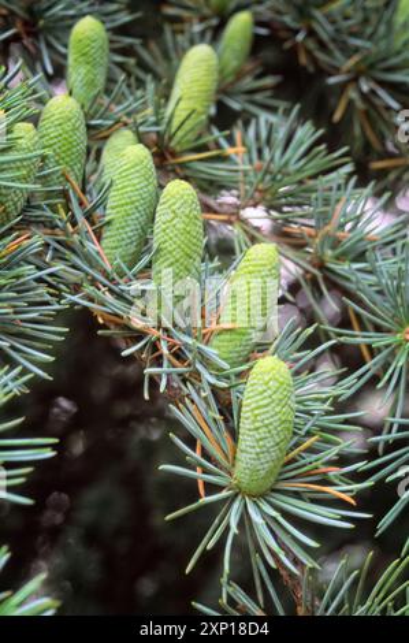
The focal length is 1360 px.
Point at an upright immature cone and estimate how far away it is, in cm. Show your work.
Pixel: (264, 426)
Opposite edges: (253, 494), (275, 357)
Apparent size = sqrt((275 - 253)**2 + (494 - 357)**2) = 139 px
True size ~ 6.2 cm
Distance = focal length * true size / apparent size = 1360 * 6.2 / 139 = 60.7 cm
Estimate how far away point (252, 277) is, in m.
0.648
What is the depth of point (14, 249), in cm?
66.1
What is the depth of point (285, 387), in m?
0.607
